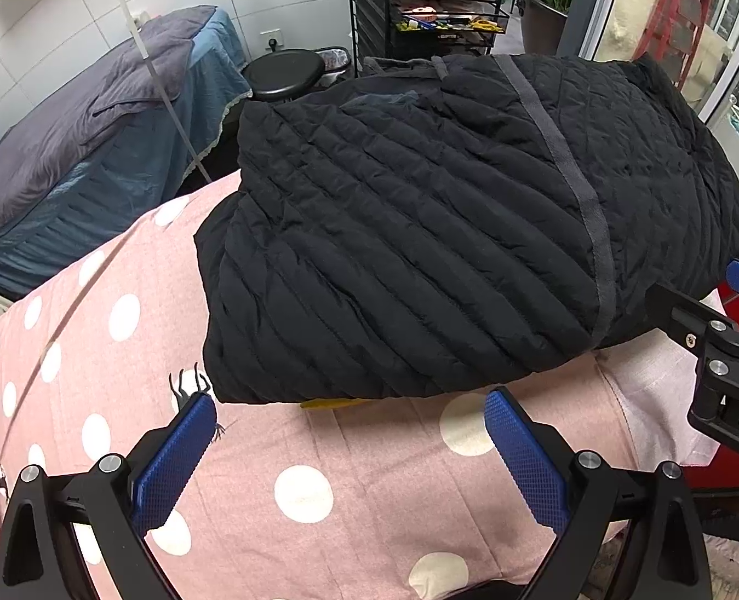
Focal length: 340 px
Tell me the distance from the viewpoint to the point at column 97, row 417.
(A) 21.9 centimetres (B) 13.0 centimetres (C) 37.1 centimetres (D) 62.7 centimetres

C

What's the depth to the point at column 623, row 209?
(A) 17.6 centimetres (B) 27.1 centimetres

A

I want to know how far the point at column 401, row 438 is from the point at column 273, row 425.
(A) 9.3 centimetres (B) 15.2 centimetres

B

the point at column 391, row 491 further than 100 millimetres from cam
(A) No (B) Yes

B

